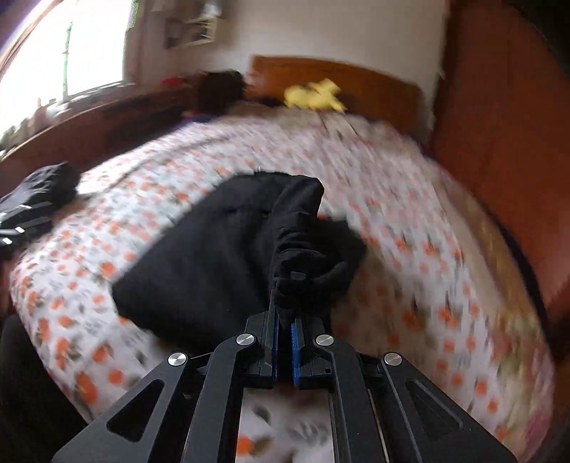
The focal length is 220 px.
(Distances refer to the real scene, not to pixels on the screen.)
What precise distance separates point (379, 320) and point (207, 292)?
22.2 centimetres

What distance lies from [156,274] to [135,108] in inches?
62.82

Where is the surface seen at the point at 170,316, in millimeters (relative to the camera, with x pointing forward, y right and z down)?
(177, -109, 70)

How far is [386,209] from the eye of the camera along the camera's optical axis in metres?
0.497

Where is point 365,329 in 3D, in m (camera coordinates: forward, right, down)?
(0.249, 0.102, 0.112)

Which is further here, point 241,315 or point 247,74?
point 247,74

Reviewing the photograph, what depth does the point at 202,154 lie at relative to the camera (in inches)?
26.24

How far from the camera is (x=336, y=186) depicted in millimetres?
559

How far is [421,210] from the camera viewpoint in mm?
489

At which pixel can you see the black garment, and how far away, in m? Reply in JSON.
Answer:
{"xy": [213, 256], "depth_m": 0.221}

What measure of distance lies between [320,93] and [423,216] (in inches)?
56.91

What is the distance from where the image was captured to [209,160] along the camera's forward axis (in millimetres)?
630

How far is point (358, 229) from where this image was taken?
41.8 centimetres

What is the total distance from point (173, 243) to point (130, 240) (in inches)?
6.64

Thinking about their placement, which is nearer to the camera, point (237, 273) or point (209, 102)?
point (237, 273)

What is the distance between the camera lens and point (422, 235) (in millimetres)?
412

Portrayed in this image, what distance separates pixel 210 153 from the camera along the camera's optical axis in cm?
67.6

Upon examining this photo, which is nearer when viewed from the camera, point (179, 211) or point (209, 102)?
point (179, 211)
